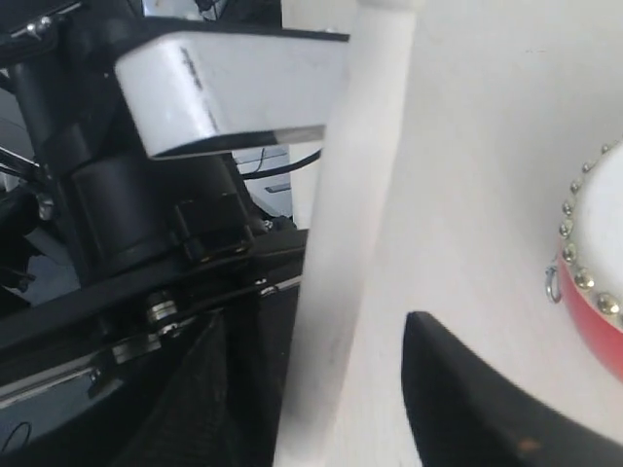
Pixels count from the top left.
[request] Q: lateral offset of the drum from the end effector's fingertips. (in centimeters) Format: JSON Use signs: + is right.
[reply] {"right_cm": 11.5}
[request] How far away along the pointing direction is the drum from the gripper fingertips in centimeters? Format: JSON
[reply] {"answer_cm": 7.9}
